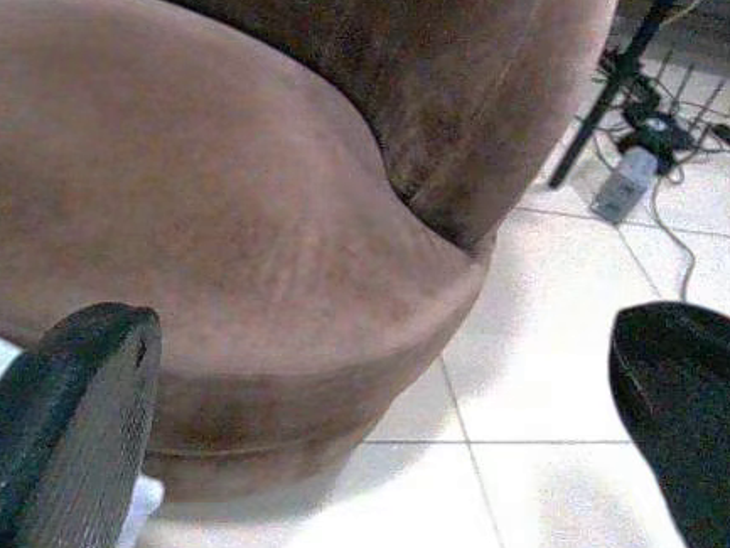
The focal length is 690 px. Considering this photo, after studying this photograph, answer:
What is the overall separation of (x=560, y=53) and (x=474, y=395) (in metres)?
0.632

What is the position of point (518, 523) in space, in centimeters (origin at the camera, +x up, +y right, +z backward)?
(-35.0, 21.4, -98.2)

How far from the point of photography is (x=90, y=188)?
1.855ft

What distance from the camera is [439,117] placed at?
0.677 metres

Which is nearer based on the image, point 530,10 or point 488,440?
point 530,10

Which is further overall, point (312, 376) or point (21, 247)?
point (312, 376)

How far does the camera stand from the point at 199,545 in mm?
816

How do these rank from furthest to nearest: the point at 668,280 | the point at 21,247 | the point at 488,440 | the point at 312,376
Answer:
the point at 668,280 > the point at 488,440 > the point at 312,376 > the point at 21,247

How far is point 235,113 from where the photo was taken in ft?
2.327

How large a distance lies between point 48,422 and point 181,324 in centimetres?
49.4

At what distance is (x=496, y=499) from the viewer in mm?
998

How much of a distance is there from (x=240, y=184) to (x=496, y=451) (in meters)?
0.634

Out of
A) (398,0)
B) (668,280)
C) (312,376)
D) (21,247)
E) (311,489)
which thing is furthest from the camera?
(668,280)

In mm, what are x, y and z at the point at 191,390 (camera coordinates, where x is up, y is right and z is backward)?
(-96, -144, -568)

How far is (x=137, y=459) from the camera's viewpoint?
0.099m

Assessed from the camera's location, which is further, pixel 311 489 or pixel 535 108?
pixel 311 489

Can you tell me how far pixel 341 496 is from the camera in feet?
3.025

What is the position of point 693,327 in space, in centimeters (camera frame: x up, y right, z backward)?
(-0.6, 3.9, -8.4)

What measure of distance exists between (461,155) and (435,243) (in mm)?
101

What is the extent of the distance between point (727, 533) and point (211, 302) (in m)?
0.505

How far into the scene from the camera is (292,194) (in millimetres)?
656

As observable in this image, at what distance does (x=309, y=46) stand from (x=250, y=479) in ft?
1.749

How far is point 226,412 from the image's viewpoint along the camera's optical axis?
603 mm
